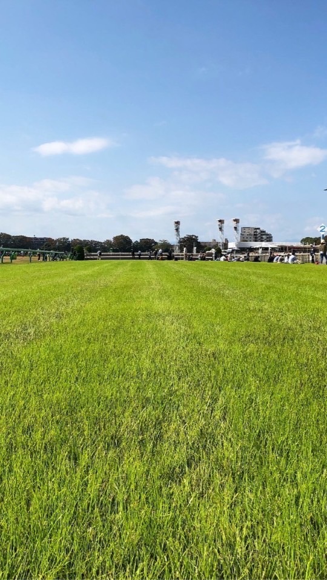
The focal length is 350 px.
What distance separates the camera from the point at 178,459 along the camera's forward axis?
72.1 inches

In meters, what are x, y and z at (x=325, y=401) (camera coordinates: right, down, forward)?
(1.19, 0.82, 2.55)

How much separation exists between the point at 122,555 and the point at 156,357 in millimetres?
2359

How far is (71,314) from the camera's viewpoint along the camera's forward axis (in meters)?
6.03

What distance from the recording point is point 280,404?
2.47 metres

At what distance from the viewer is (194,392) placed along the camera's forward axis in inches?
108

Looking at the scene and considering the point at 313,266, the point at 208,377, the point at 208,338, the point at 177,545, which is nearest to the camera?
the point at 177,545

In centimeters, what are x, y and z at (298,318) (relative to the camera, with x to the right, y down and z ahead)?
(225, 47, 578)

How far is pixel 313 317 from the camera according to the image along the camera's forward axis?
5.92m

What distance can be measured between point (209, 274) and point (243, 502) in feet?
51.7

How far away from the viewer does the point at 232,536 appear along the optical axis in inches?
52.3

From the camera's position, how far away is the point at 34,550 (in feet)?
4.22

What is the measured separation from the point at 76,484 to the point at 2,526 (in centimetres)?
34

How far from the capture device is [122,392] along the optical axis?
2.71 metres

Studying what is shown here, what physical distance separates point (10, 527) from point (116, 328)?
3.63 metres

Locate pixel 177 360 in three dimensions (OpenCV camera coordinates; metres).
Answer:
(0.14, 0.71, 3.52)

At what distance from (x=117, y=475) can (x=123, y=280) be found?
11.5m

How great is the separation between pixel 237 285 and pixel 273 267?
1603 cm

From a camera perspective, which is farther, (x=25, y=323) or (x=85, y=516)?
(x=25, y=323)

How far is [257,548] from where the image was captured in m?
1.28

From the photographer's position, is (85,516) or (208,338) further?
(208,338)

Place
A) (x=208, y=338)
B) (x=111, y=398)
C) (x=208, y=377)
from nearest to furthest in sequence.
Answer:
(x=111, y=398) → (x=208, y=377) → (x=208, y=338)
